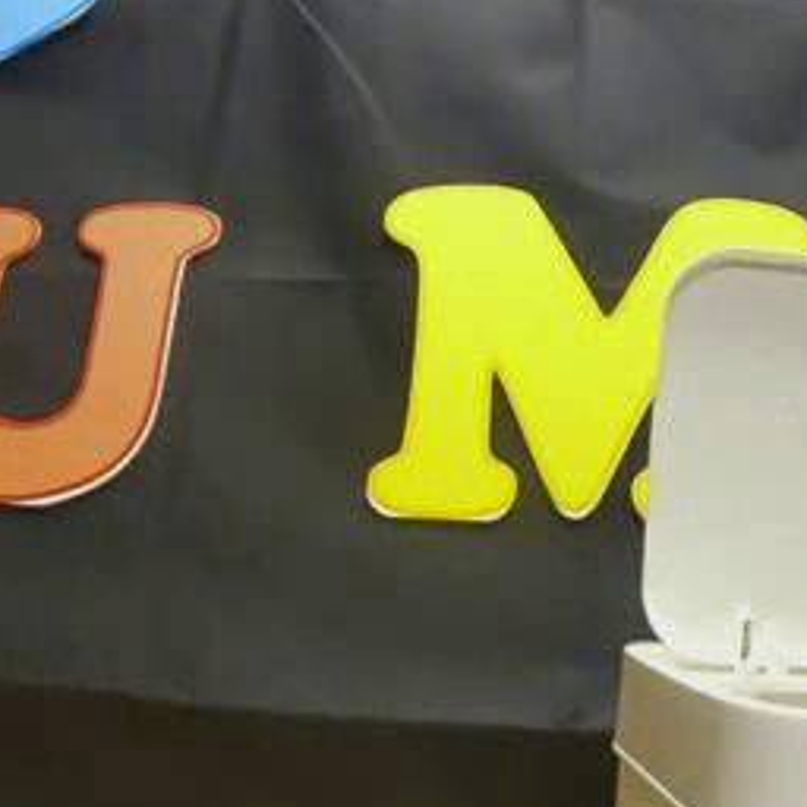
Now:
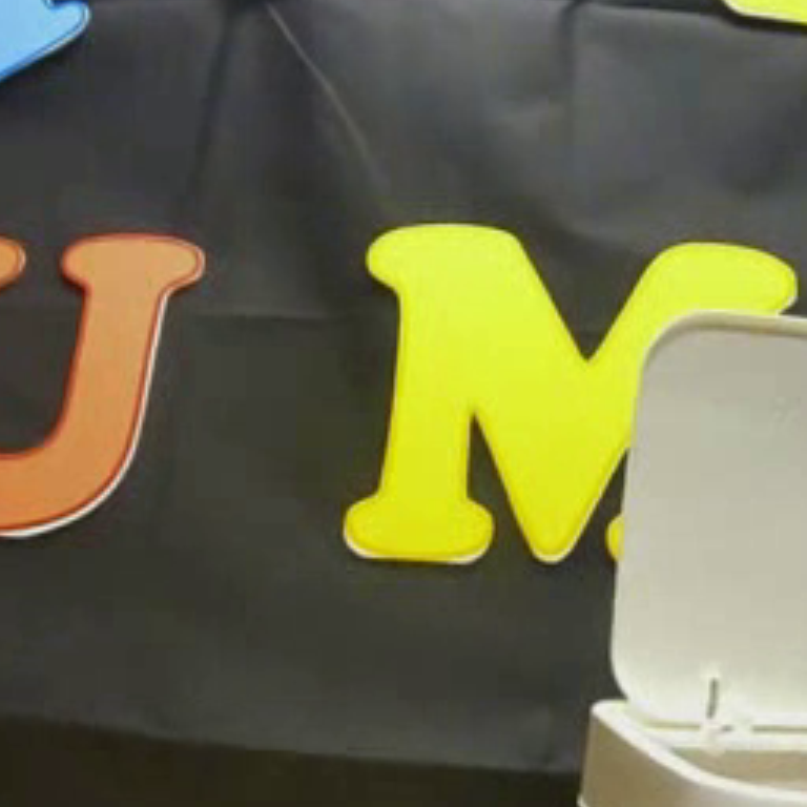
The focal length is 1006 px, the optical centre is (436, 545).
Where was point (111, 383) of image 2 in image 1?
[130, 349]
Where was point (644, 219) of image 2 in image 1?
[661, 176]
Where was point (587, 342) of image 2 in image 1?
[607, 298]
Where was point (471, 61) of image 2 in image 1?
[482, 26]
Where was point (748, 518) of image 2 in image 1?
[777, 458]
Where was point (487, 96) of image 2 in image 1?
[499, 59]
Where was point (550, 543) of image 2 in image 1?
[574, 499]
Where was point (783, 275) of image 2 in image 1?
[801, 229]
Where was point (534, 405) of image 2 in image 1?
[555, 361]
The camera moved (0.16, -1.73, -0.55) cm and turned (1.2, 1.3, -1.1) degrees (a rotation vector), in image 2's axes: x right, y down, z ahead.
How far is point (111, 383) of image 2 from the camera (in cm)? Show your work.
In image 1: (130, 349)
Lens distortion: too large to triangulate
Estimated depth ~ 74.7 cm
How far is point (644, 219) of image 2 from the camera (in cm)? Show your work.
In image 1: (661, 176)
Lens distortion: too large to triangulate
Estimated depth ~ 77.9 cm
